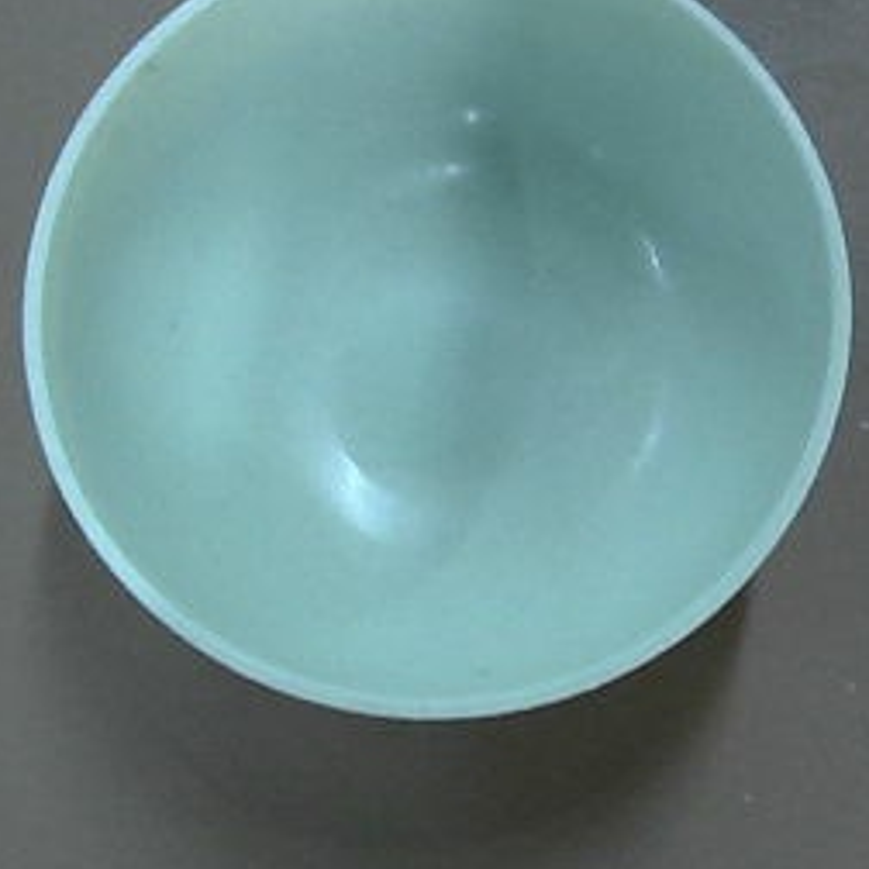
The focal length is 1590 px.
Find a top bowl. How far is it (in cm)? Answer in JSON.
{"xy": [436, 260], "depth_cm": 31.4}
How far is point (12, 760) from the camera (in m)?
0.300
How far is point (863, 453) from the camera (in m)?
0.314
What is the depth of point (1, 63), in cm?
32.6
